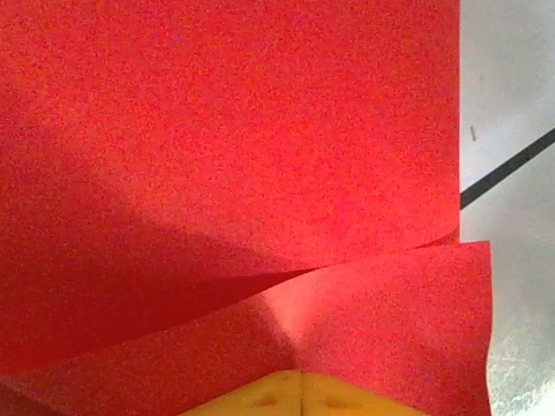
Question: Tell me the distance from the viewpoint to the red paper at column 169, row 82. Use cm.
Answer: approx. 7.4 cm

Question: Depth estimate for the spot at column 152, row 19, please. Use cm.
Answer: approx. 7.2 cm

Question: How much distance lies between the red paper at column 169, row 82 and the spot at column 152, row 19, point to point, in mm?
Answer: approx. 9 mm

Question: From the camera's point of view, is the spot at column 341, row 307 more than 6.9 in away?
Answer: no

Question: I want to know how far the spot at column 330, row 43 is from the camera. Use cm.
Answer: approx. 9.2 cm

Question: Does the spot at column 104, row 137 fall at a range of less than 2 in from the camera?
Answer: no

